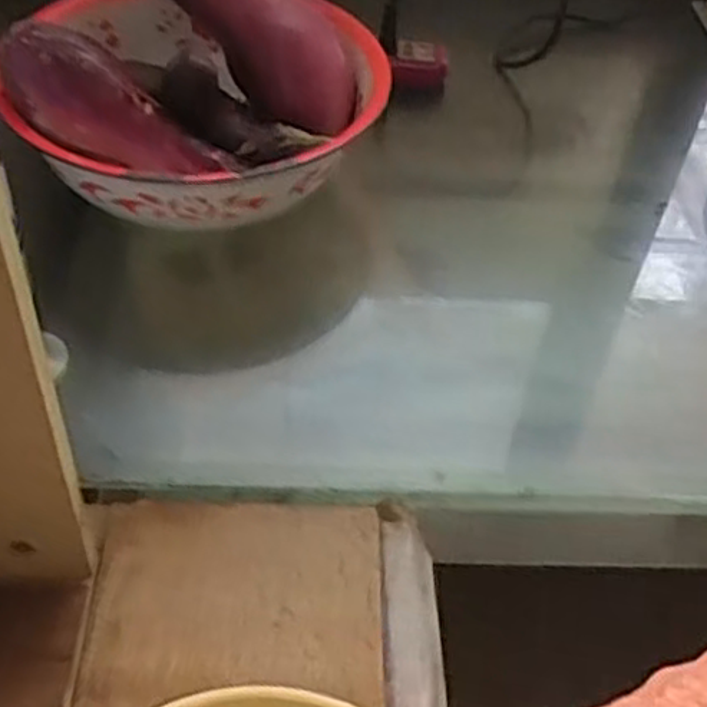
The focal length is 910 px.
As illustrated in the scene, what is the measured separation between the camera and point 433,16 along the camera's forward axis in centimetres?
102.8

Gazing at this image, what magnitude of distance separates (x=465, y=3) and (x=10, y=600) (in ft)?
2.56

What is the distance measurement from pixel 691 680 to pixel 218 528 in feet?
1.35

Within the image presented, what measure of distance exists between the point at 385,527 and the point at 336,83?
0.33 metres

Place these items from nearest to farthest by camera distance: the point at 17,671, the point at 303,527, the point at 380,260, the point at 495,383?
the point at 17,671 → the point at 303,527 → the point at 495,383 → the point at 380,260

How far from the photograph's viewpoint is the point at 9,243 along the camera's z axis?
375 mm

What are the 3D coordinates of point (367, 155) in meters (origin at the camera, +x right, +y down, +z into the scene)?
(0.015, -0.205, 0.935)

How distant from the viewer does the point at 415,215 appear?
3.083 feet

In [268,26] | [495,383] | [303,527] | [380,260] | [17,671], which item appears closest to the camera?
[17,671]

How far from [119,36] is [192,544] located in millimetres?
427

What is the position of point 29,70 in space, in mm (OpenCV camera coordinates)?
(-217, -189, 596)

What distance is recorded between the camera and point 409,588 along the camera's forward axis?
614 millimetres

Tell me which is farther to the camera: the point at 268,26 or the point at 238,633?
the point at 268,26

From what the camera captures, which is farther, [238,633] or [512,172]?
[512,172]

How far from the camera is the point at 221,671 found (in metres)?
0.55

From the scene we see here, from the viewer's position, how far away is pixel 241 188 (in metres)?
0.60

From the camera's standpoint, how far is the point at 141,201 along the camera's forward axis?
61.6 cm

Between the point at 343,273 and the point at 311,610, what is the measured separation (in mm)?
358

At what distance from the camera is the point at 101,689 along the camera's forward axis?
53.4cm

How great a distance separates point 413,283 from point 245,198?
31.3 cm

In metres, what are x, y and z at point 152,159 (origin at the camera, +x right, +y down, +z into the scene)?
(-0.142, -0.136, 0.633)

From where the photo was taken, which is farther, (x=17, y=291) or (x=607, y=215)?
(x=607, y=215)

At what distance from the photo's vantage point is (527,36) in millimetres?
1021
